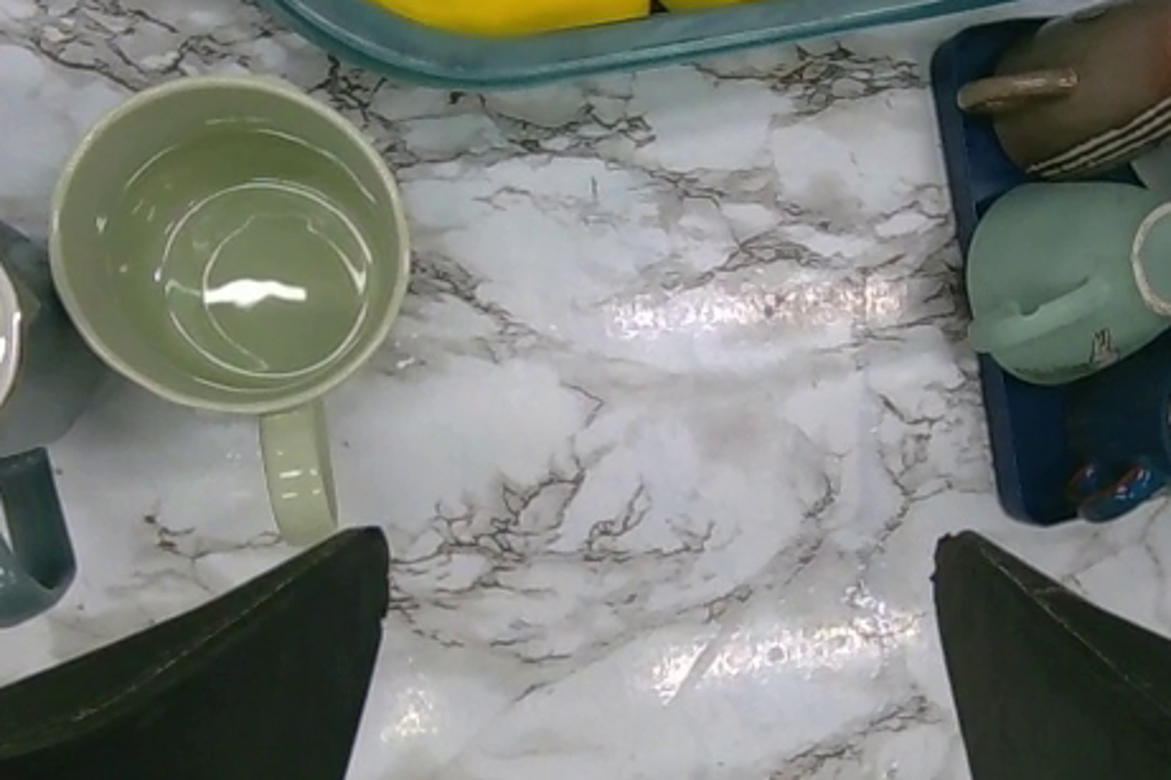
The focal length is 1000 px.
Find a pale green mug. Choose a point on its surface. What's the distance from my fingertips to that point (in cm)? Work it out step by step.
Where the fingertips would meet: pixel (657, 552), depth ≈ 14.9 cm
Pale green mug: pixel (1085, 268), depth ≈ 36.7 cm
Ahead = object depth − fingertip depth = 36.7 − 14.9 = 21.8 cm
Right of the fingertips ≈ 14.9 cm
Down from the fingertips ≈ -7.7 cm
Straight-line distance = √(ahead² + right² + down²) = √(21.8² + 14.9² + (-7.7)²) = 27.5 cm
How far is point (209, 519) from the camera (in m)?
0.336
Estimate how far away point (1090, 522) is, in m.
0.412
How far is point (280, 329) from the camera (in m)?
0.339
